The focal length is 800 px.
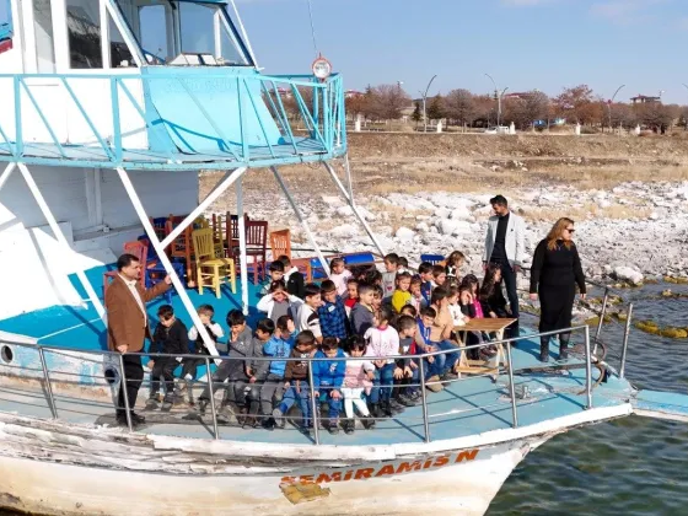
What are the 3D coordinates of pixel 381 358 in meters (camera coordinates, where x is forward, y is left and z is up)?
(6.89, -0.32, -0.86)

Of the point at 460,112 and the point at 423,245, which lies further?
the point at 460,112

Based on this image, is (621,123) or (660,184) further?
(621,123)

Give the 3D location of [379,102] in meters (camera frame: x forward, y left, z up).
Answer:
(73.81, -3.22, 14.27)

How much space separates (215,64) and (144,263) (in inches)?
102

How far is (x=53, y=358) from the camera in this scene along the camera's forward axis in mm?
8743

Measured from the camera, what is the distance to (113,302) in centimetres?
775

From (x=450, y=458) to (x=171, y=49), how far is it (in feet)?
20.3

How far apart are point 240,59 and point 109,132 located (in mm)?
2096

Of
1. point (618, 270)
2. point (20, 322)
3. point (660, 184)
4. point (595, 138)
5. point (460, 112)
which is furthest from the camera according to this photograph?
point (460, 112)

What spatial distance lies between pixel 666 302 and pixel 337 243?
8967 mm

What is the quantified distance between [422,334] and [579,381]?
1.74 metres

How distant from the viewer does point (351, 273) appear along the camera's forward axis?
10.8 metres

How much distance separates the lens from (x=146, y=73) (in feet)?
30.8

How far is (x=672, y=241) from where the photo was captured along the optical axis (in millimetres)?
26000

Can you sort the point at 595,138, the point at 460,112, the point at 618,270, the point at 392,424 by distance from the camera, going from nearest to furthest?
the point at 392,424, the point at 618,270, the point at 595,138, the point at 460,112

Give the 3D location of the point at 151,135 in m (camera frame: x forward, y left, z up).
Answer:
(9.25, 2.18, 1.39)

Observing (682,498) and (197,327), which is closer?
(197,327)

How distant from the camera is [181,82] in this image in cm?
938

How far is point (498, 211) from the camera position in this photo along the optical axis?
32.9 feet

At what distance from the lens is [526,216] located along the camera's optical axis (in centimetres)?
2849

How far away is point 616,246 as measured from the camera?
24.9 m

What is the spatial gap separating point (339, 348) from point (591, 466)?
4568 millimetres
